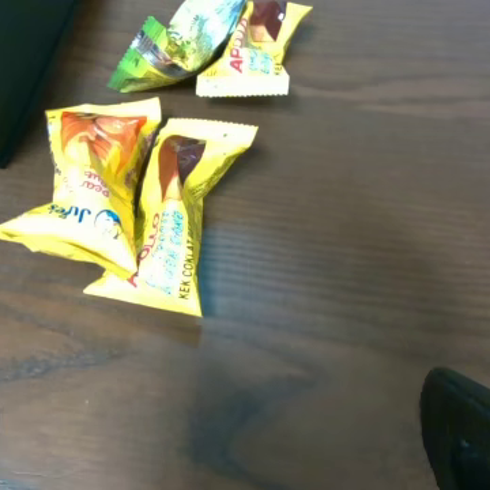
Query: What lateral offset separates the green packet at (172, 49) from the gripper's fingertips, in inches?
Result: left: 0.7 inches
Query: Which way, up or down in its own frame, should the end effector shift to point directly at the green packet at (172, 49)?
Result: up
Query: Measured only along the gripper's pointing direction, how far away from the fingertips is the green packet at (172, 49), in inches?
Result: 8.3 inches
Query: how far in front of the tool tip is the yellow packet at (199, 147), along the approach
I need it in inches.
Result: 5.8 inches
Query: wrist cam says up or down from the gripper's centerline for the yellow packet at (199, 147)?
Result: up
